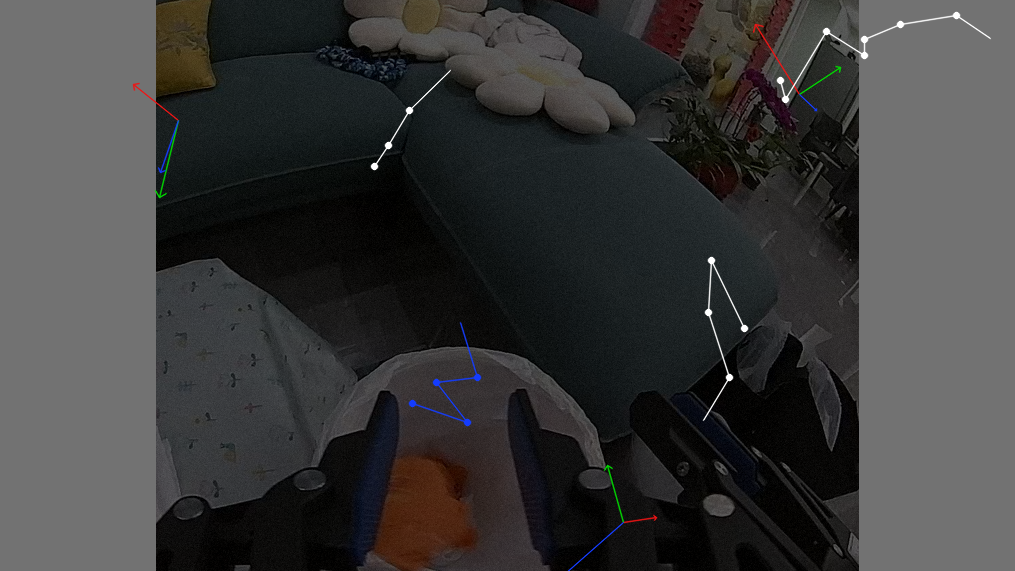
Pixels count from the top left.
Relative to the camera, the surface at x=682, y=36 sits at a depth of 156 centimeters.
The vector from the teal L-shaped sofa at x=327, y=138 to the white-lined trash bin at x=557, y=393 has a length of 69 centimeters.
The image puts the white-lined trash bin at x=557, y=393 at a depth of 41 centimeters.
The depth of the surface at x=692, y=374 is 67 centimeters.
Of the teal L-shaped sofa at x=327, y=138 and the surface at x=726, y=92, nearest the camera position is the teal L-shaped sofa at x=327, y=138.
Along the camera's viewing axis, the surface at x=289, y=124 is 71 centimeters out.
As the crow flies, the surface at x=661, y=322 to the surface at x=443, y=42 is 102 centimeters.
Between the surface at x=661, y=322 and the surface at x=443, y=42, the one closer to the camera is the surface at x=661, y=322.
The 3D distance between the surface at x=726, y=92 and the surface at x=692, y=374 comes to 225 centimeters.
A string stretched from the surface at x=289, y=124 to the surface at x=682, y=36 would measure 174 centimeters.
